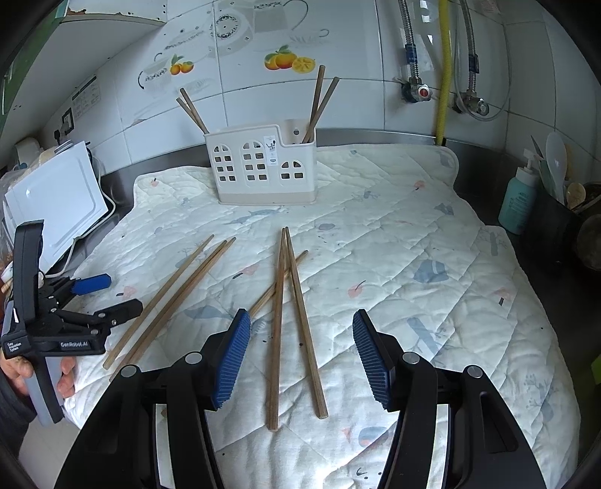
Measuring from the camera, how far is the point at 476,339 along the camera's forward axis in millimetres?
157

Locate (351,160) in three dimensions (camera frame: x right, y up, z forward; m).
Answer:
(0.101, 0.185, 0.416)

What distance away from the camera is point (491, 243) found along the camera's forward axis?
0.815ft

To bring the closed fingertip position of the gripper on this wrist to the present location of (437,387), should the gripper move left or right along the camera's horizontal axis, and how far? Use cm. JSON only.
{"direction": "right", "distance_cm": 4.3}

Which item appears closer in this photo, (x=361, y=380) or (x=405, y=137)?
(x=361, y=380)

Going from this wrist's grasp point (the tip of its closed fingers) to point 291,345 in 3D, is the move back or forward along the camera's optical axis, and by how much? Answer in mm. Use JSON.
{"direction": "forward", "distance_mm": 56}

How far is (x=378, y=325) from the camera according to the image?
191 mm

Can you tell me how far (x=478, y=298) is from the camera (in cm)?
19.3

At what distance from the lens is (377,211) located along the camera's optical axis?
1.160ft

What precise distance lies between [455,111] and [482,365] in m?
0.474

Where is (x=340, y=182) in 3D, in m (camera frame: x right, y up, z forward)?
(0.083, 0.148, 0.445)

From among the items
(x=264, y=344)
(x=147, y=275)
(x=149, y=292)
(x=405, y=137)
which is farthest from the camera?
(x=405, y=137)

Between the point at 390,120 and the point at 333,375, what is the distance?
457 mm

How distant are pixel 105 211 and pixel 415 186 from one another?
2.695ft

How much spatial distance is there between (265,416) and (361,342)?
0.332 ft

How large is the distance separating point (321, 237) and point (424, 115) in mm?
352

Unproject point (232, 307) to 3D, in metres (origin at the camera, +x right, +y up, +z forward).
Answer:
(-0.068, -0.052, 0.225)

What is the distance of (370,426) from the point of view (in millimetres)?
124

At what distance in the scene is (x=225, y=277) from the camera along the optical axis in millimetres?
261

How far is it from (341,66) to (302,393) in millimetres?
505

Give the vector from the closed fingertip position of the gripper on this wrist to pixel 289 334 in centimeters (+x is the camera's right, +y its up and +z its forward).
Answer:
(-1.0, -3.2, 6.6)

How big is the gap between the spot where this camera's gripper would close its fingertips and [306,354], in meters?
0.066

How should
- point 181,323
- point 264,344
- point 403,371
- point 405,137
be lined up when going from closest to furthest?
point 403,371, point 264,344, point 181,323, point 405,137

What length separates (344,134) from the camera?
16.14 inches

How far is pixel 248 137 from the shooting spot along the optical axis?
1.079 ft

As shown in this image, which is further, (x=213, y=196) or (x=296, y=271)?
(x=213, y=196)
